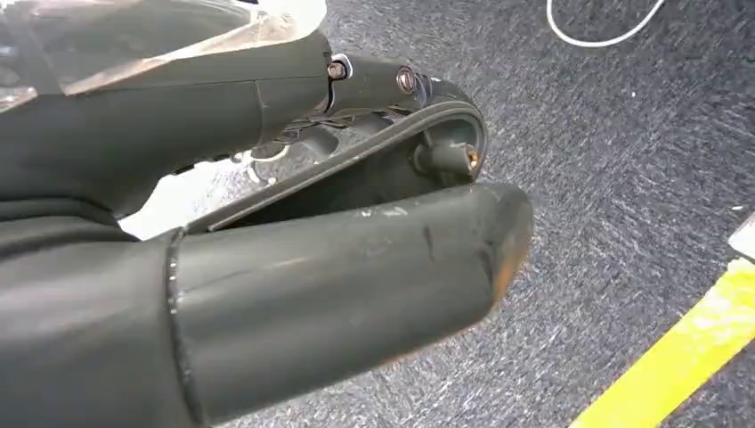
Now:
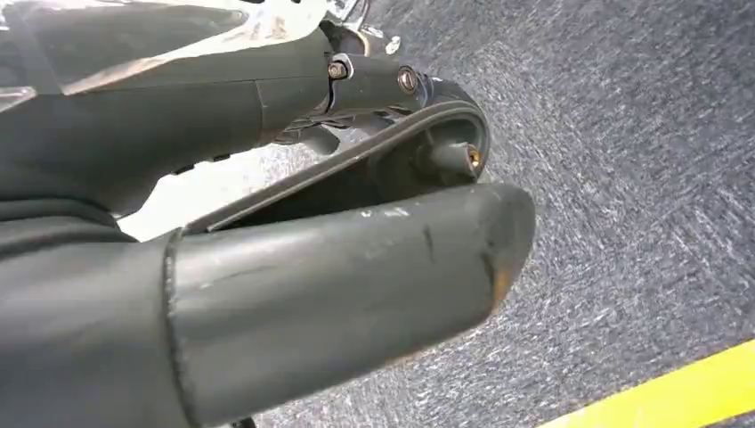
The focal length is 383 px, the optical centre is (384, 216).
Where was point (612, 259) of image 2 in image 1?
[550, 279]
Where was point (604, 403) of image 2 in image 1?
[579, 420]
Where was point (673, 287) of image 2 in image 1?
[605, 292]
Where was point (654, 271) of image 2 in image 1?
[586, 282]
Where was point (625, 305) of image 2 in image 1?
[571, 319]
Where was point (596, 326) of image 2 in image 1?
[552, 346]
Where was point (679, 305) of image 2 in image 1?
[614, 306]
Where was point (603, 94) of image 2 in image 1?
[502, 141]
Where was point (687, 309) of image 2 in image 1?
[621, 308]
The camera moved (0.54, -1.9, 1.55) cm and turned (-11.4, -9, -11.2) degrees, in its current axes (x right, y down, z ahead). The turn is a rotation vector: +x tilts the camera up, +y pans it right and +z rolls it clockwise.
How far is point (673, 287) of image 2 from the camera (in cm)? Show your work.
In image 1: (605, 292)
Lens distortion: small
Without the rotation = (605, 292) rotated by (11.4, 9, 11.2) degrees = (671, 270)
Parallax in y = 270 − 287 = -17 px
Pixels from centre = 270 − 216 = 54 px
Depth = (focal length × move down − pixels from centre × move ahead) ÷ parallax = (383 × (-1.9) − 54 × 1.55) ÷ (-17) = (-727.7 − 83.7) ÷ (-17) = -811.4 ÷ (-17) = 47.7 cm
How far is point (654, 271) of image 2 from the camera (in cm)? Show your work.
In image 1: (586, 282)
Lens distortion: small
Without the rotation = (586, 282) rotated by (11.4, 9, 11.2) degrees = (653, 255)
Parallax in y = 255 − 271 = -16 px
Pixels from centre = 255 − 216 = 39 px
Depth = (focal length × move down − pixels from centre × move ahead) ÷ parallax = (383 × (-1.9) − 39 × 1.55) ÷ (-16) = (-727.7 − 60.45) ÷ (-16) = -788.15 ÷ (-16) = 49.3 cm
